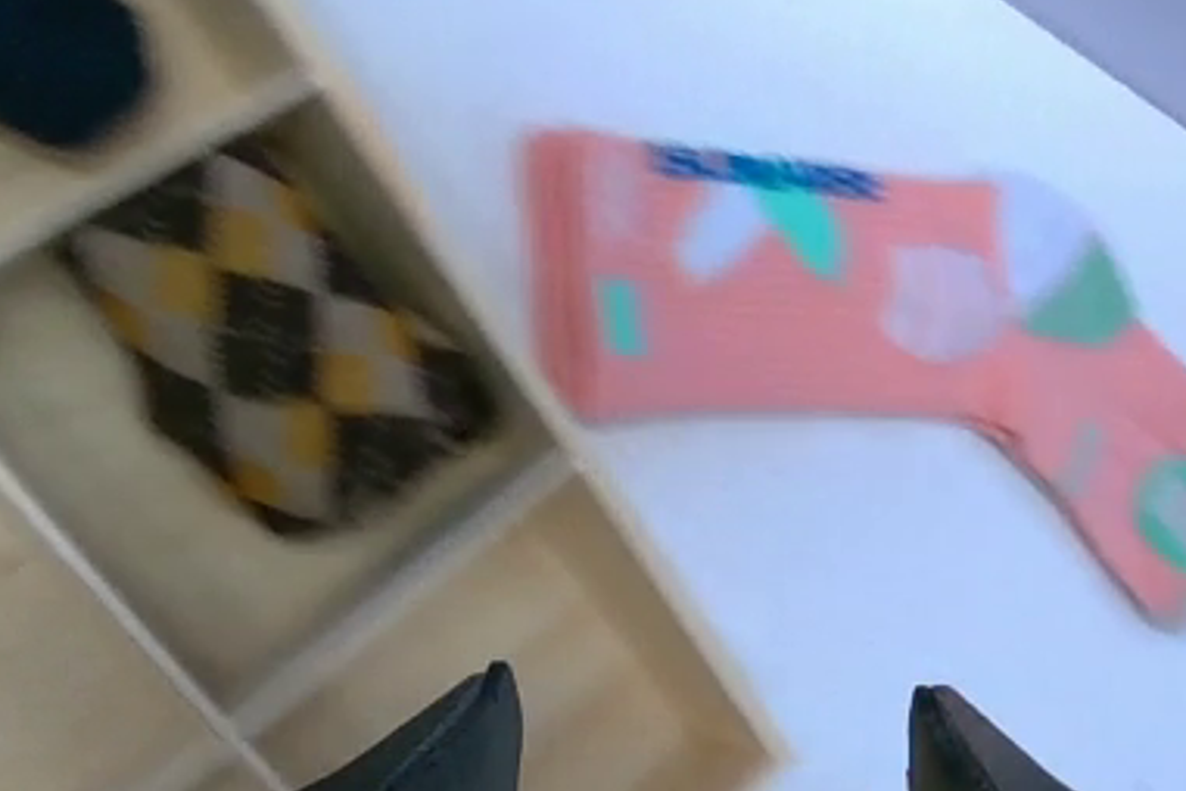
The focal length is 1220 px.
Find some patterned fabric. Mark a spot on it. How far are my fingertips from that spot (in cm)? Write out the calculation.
Where the fingertips would meet: pixel (712, 707), depth ≈ 14.9 cm
Patterned fabric: pixel (319, 397), depth ≈ 27.1 cm
Ahead = object depth - fingertip depth = 27.1 - 14.9 = 12.2 cm
Right of the fingertips ≈ -9.3 cm
Down from the fingertips ≈ -5.5 cm
Total distance = √(ahead² + right² + down²) = √(12.2² + (-9.3)² + (-5.5)²) = 16.3 cm
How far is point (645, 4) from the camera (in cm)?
38.3
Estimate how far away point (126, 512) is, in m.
0.294
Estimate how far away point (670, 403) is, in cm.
37.4
